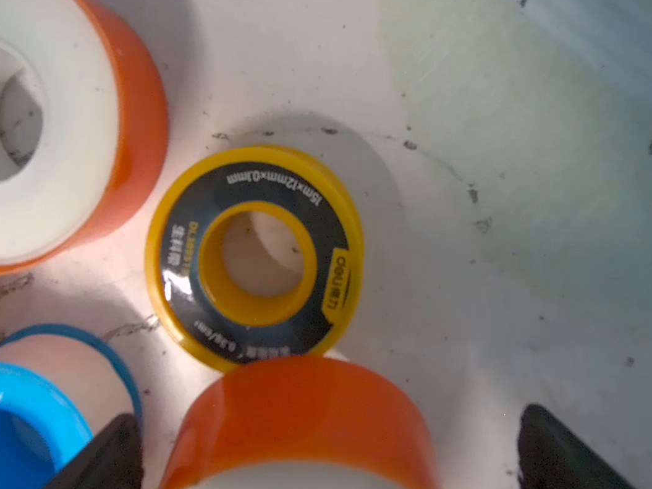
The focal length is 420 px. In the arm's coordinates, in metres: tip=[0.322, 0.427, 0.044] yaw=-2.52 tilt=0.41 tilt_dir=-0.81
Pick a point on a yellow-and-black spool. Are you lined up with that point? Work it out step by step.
Yellow-and-black spool: at (232, 327)
Going straight down, the gripper lands at: (326, 366)
Gap right in the image ≈ -0.023 m
Gap up in the image ≈ 0.016 m
Image right, in the arm's axes = (cos(yaw), sin(yaw)) = (cos(-2.52), sin(-2.52)) = (-0.813, -0.582)
Image up, in the arm's axes = (-sin(yaw), cos(yaw)) = (0.582, -0.813)
Move = gap right × image right + gap up × image up = -0.023 × (-0.813, -0.582) + 0.016 × (0.582, -0.813) = (0.028, 0.000) m
New position = tip + move = (0.322, 0.427) + (0.028, 0.000) = (0.350, 0.427) m
Distance to move = √(0.028² + 0.000²) = 0.028 m
Lined up (within 0.02 m)? 0.028 ≥ 0.02, so no
